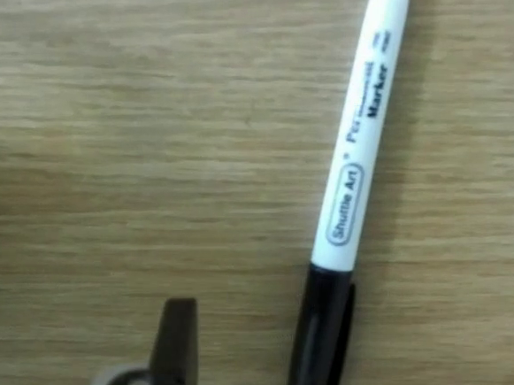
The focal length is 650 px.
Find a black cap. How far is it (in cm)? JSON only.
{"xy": [329, 288], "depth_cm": 18.5}
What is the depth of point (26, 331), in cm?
19.4
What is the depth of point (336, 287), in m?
0.185
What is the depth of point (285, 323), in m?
0.196
